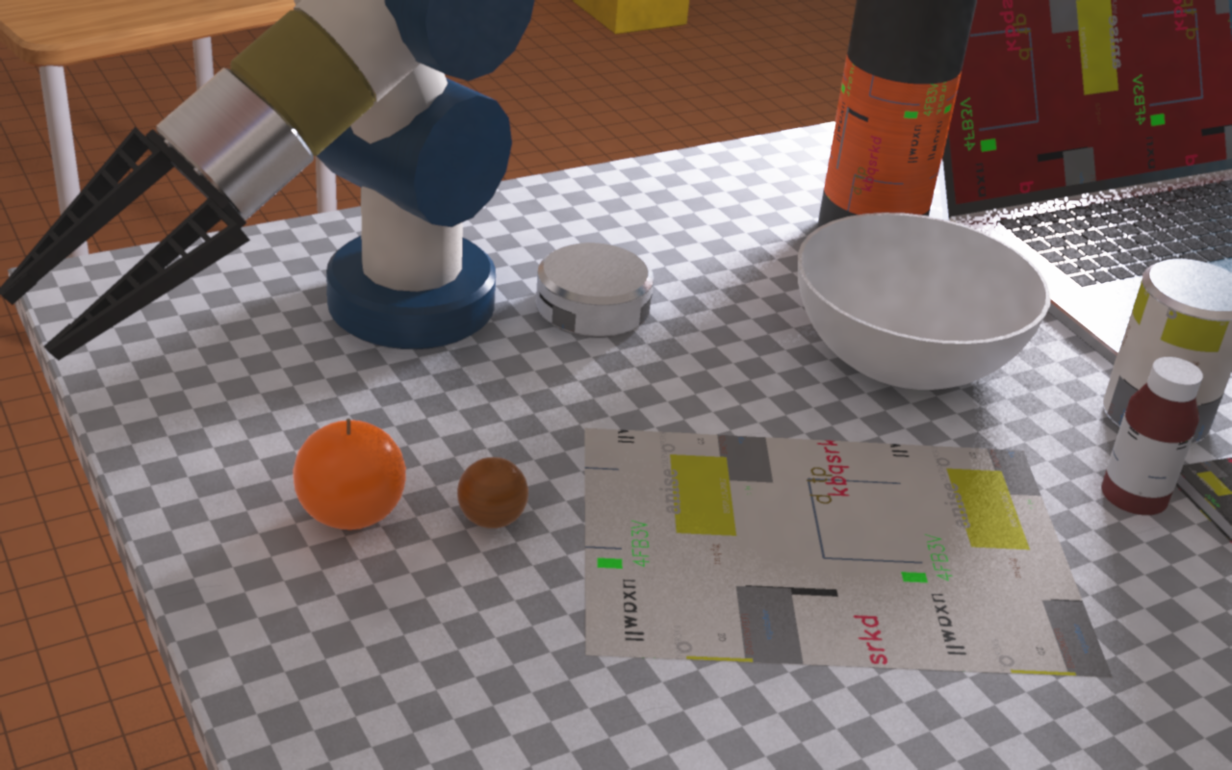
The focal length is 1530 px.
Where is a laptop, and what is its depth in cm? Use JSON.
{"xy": [1095, 145], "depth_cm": 133.2}
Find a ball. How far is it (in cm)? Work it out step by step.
Location: (493, 492)
Endpoints: (457, 492), (527, 492)
Size in pixels = 527 − 457 = 70 px
True size ≈ 4.1 cm
Distance = focal length × true size / size in pixels = 1530 × 4.1 / 70 = 89.6 cm
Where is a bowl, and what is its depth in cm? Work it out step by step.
Location: (919, 297)
Endpoints: (798, 287), (1042, 317)
Size in pixels = √((1042 − 798)² + (317 − 287)²) = 246 px
True size ≈ 17.6 cm
Distance = focal length × true size / size in pixels = 1530 × 17.6 / 246 = 109.5 cm
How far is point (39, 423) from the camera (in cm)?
199.7
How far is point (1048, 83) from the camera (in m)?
1.306
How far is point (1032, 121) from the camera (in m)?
1.302
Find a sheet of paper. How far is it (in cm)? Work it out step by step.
Location: (826, 555)
Endpoints: (585, 541), (1066, 562)
Size in pixels = √((1066 − 585)² + (562 − 541)²) = 481 px
True size ≈ 29.6 cm
Distance = focal length × true size / size in pixels = 1530 × 29.6 / 481 = 94.2 cm
